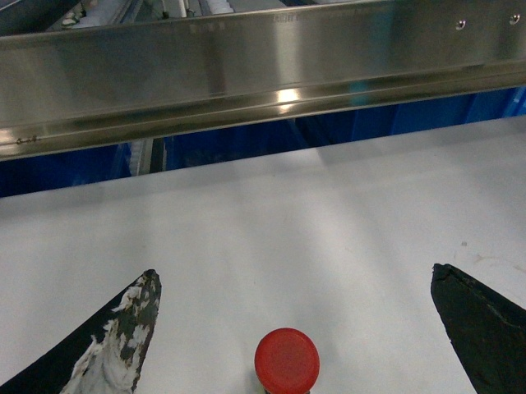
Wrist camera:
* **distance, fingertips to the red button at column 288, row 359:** 11 centimetres
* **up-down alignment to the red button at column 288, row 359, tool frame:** 10 centimetres down
